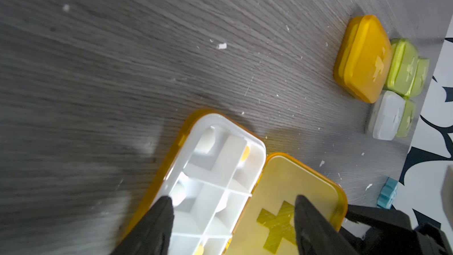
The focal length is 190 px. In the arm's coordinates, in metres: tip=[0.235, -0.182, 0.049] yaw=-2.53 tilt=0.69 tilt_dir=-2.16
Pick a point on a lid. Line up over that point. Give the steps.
Lid: pixel (399, 80)
Spot straight below the gripper: (210, 189)
Offset right in the image ≈ 0.323 m
Offset up in the image ≈ 0.031 m
Image right, in the arm's axes = (cos(yaw), sin(yaw)) = (cos(-2.53), sin(-2.53)) = (-0.819, -0.574)
Image up, in the arm's axes = (-sin(yaw), cos(yaw)) = (0.574, -0.819)
Move = offset right × image right + offset up × image up = 0.323 × (-0.819, -0.574) + 0.031 × (0.574, -0.819) = (-0.247, -0.211) m
Target = tip + move = (0.235, -0.182) + (-0.247, -0.211) = (-0.012, -0.393) m
Distance to move = √((-0.247)² + (-0.211)²) = 0.325 m
Lined up already (within 0.02 m)? 0.325 ≥ 0.02, so no
